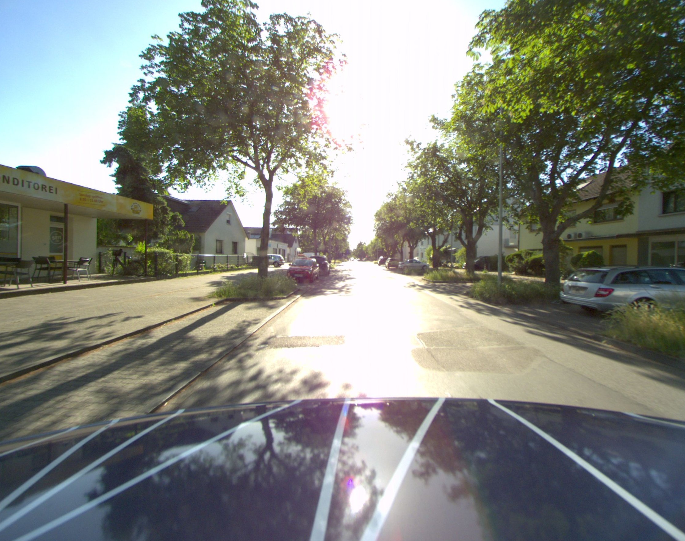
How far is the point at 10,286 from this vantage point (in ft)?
30.4

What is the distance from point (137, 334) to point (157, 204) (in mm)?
11600

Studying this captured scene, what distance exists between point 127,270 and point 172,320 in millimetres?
7886

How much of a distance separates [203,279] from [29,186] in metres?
8.11

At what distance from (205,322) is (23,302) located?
5.31 m

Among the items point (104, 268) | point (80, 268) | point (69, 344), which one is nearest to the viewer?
point (69, 344)

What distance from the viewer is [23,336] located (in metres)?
5.18

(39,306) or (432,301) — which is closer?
(39,306)

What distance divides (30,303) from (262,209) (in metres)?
7.13

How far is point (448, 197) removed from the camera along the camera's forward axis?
1767 cm

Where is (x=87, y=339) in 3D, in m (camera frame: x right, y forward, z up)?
(-4.64, 5.26, -1.24)

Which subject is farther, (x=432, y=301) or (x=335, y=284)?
(x=335, y=284)

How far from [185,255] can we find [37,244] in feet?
22.0

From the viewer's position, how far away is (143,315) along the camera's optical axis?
711cm

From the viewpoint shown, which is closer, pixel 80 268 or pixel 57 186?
pixel 57 186

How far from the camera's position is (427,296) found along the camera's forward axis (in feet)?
38.1

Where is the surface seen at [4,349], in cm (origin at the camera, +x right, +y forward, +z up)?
(-532, 457, -123)

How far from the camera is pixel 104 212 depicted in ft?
34.6

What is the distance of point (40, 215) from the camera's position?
1083 cm

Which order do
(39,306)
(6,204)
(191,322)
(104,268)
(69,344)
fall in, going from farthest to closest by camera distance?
(104,268) > (6,204) > (39,306) > (191,322) > (69,344)

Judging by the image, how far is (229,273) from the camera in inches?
798

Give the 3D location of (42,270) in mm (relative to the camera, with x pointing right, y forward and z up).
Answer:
(-11445, 10940, 37)

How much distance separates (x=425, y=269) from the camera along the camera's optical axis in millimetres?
26924
